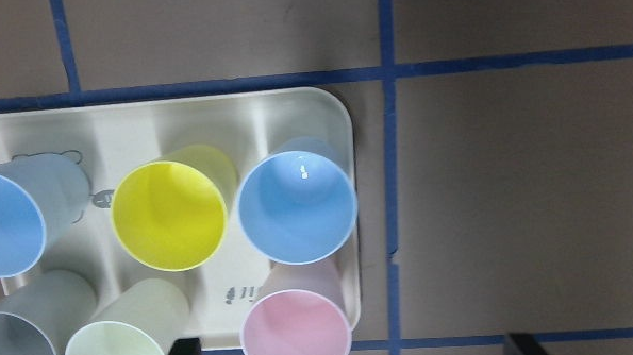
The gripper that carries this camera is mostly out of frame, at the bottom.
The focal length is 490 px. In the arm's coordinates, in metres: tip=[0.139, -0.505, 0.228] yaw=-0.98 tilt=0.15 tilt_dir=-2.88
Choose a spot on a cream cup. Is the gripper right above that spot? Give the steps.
Cream cup: pixel (129, 352)
Going straight down, the gripper lands at: (344, 193)
Error right in the image: about -0.160 m
Error up in the image: about -0.127 m
Image right, in the arm's axes = (cos(yaw), sin(yaw)) = (cos(-0.98), sin(-0.98)) = (0.557, -0.830)
Image up, in the arm's axes = (-sin(yaw), cos(yaw)) = (0.830, 0.557)
Move = error right * image right + error up * image up = -0.160 * (0.557, -0.830) + (-0.127) * (0.830, 0.557) = (-0.195, 0.062) m
Target = tip + move = (0.139, -0.505) + (-0.195, 0.062) = (-0.056, -0.443) m
Length of the move = sqrt((-0.195)^2 + 0.062^2) = 0.205 m
Lined up (within 0.02 m)? 0.205 >= 0.02, so no
